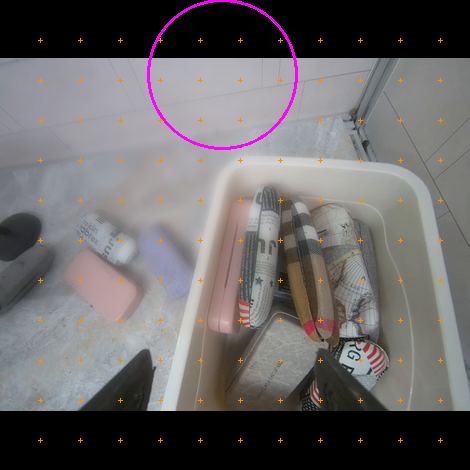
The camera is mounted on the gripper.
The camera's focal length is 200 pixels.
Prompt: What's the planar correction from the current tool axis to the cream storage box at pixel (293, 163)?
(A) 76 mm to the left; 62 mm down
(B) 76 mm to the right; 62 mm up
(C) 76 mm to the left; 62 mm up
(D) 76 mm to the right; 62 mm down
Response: (B)

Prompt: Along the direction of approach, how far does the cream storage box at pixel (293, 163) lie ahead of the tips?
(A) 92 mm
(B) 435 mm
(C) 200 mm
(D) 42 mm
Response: (C)

